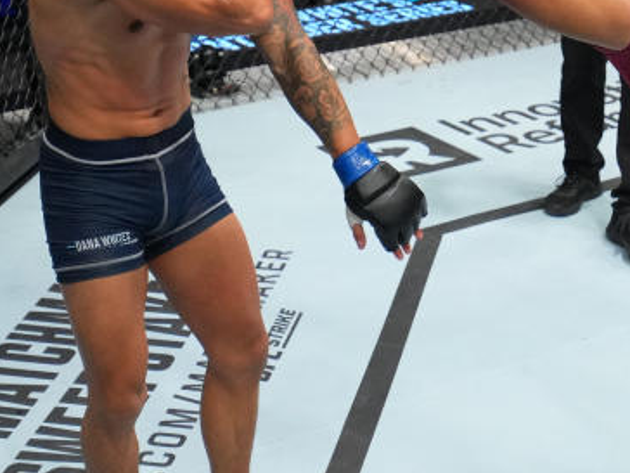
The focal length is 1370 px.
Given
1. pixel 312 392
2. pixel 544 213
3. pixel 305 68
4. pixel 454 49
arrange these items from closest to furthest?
pixel 305 68, pixel 312 392, pixel 544 213, pixel 454 49

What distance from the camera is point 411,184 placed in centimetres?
227

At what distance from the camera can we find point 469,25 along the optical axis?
578 cm

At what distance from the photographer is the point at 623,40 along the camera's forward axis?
6.95 feet

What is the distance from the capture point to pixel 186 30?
6.73 ft

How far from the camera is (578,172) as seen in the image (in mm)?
4037

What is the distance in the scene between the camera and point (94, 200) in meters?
2.23

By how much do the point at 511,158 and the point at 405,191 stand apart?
2.26 m

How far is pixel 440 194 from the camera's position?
4153 mm

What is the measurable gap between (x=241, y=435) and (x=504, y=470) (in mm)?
636

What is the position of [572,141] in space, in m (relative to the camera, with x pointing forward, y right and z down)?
(4.02, 0.77, -0.28)

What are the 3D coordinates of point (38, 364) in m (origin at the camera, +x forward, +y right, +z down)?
(3.35, -0.64, 0.30)

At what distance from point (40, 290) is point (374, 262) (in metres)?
0.88

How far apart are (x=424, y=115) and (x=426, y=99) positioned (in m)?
0.16

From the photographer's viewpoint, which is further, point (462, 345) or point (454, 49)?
point (454, 49)

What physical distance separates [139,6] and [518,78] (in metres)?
3.33

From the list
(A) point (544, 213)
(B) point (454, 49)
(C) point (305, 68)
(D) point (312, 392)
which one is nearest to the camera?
(C) point (305, 68)

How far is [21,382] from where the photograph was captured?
328cm

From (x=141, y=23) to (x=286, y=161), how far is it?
7.53 ft

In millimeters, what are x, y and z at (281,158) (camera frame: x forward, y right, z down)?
(4475, -106, -254)

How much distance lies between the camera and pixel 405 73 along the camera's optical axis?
17.3ft

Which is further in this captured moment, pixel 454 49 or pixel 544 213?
pixel 454 49
